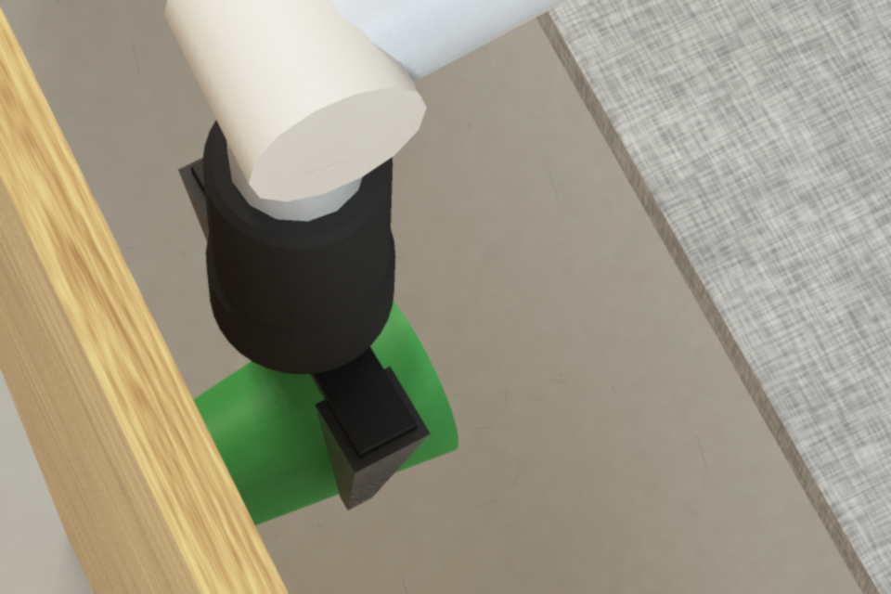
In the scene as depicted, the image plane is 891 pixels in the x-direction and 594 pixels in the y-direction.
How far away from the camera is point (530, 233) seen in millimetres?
2245

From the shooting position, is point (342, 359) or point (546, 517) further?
point (546, 517)

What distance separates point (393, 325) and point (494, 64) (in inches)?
43.02

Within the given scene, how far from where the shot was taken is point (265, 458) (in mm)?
1212

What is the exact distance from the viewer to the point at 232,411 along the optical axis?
1.216 m

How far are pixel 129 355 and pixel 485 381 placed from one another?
139.5 cm

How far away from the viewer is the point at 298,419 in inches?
47.76

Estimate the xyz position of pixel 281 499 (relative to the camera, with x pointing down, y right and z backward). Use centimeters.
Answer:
(8.0, -6.5, -122.2)

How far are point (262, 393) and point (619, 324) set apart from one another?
101.8cm

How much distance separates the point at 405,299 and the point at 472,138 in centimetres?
13.8

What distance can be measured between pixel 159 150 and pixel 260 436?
1.084 metres

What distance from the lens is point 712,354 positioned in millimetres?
2206

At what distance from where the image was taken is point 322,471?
1220 millimetres

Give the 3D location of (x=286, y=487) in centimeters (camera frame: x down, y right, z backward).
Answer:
(7.5, -6.3, -121.9)

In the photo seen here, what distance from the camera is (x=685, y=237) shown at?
1.393 m

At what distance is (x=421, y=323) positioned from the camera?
2218 mm

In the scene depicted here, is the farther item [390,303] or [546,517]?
[546,517]

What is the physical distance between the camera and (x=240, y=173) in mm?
998

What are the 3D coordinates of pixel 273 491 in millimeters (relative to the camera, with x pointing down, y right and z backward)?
(77, -68, -1217)

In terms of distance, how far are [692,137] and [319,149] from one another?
19.54 inches

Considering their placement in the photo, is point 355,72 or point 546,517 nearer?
point 355,72

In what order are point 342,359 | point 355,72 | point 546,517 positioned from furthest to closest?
1. point 546,517
2. point 342,359
3. point 355,72

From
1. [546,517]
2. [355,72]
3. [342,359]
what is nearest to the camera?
[355,72]
